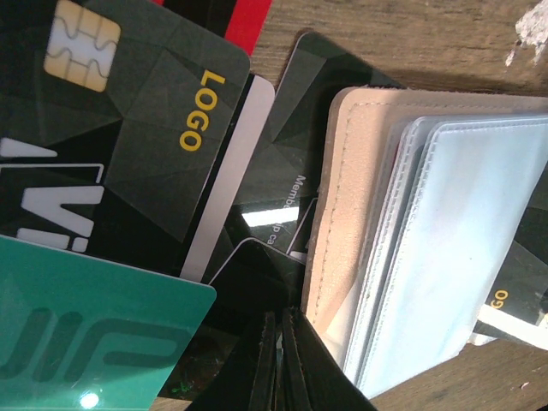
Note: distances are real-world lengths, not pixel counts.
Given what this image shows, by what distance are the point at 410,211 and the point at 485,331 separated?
3.10 inches

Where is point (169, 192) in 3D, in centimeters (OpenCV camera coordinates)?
(-2.2, -0.3, 6.7)

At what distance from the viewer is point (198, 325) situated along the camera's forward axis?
0.279 ft

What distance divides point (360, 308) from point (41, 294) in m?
0.076

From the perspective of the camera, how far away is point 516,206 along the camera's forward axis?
0.321ft

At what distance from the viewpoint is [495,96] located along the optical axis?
89 mm

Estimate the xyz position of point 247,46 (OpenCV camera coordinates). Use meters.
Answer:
(-0.005, -0.030, 0.061)

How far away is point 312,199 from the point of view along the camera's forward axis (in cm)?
8.3

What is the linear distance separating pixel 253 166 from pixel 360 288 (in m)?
0.045

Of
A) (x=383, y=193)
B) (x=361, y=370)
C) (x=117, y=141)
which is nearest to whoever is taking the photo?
(x=117, y=141)

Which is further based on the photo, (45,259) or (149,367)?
(149,367)

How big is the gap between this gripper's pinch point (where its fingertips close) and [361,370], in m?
0.033

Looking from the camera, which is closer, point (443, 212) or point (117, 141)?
point (117, 141)

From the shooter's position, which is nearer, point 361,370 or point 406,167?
point 406,167

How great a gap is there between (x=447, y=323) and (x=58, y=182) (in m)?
0.118

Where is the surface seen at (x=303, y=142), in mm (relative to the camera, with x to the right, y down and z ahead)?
(6, -15, 75)

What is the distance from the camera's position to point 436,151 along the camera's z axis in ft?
0.246

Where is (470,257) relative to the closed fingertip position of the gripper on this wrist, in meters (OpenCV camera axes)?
(0.057, -0.020, 0.005)

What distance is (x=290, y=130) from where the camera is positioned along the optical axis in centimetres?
7.3

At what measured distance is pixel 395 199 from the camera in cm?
8.0

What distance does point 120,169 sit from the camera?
62 millimetres

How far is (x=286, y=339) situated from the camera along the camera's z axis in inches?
2.95

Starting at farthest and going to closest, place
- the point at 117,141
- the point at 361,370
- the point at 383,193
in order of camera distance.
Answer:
1. the point at 361,370
2. the point at 383,193
3. the point at 117,141

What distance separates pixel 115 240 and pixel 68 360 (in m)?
0.032

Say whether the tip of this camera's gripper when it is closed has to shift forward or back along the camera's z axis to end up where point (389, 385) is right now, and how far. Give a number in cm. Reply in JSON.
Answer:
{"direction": "forward", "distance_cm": 2.1}

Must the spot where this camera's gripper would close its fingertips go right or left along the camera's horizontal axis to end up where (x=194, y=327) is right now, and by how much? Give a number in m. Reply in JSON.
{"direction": "left", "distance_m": 0.022}

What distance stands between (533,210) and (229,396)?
0.341 ft
